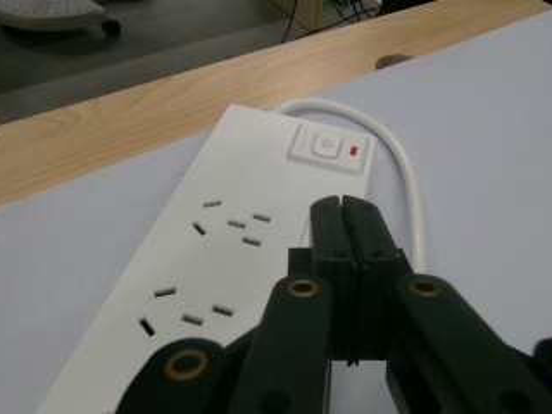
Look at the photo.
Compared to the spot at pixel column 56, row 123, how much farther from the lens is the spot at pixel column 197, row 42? 1.237 meters
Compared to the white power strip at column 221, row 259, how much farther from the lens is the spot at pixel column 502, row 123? 0.092 meters
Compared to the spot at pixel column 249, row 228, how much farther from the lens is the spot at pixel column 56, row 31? 1.374 meters
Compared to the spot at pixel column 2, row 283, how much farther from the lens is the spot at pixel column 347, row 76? 0.137 meters
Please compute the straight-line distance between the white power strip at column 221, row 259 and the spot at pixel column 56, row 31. 1.771 meters
